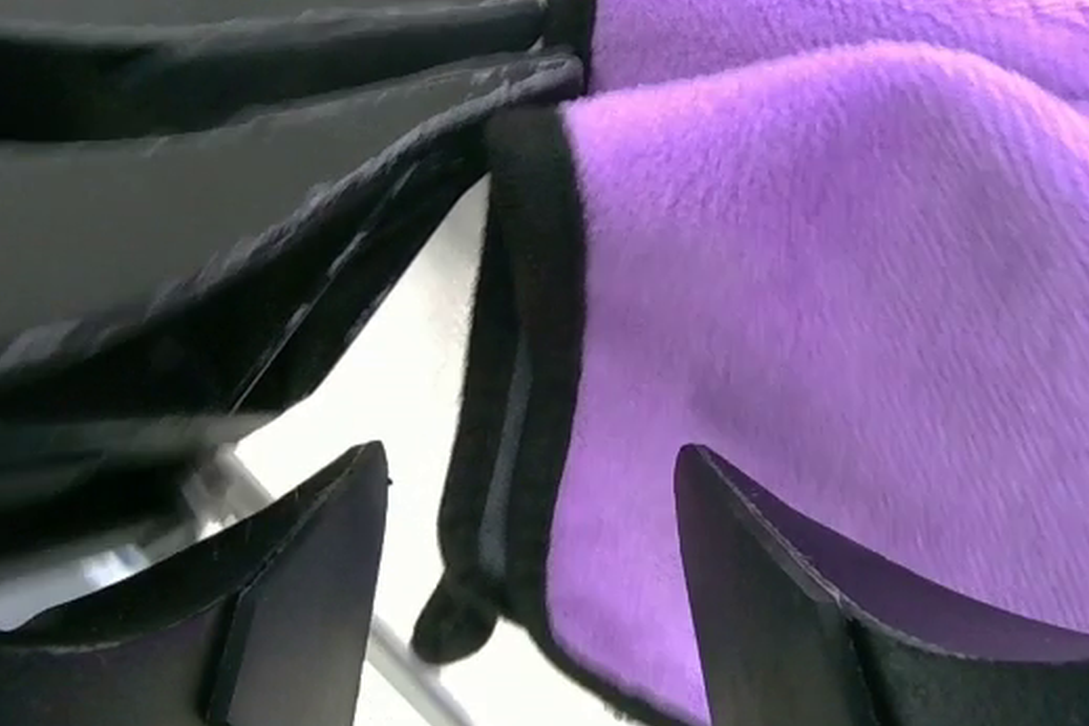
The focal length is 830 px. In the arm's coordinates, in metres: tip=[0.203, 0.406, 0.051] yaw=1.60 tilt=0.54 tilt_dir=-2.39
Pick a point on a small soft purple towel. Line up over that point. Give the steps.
Small soft purple towel: at (852, 233)
Where the gripper would land: (564, 413)
Error right in the picture ~ 0.047 m
Error up in the picture ~ 0.044 m
Picture right, in the arm's axes = (cos(yaw), sin(yaw)) = (cos(1.60), sin(1.60)) = (-0.029, 1.000)
Picture up, in the arm's axes = (-sin(yaw), cos(yaw)) = (-1.000, -0.029)
Move = error right * picture right + error up * picture up = 0.047 * (-0.029, 1.000) + 0.044 * (-1.000, -0.029) = (-0.045, 0.046) m
New position = tip + move = (0.203, 0.406) + (-0.045, 0.046) = (0.158, 0.452) m
Length of the move = sqrt((-0.045)**2 + 0.046**2) = 0.064 m
Lined up to begin with (within 0.02 m)? 0.064 >= 0.02, so no
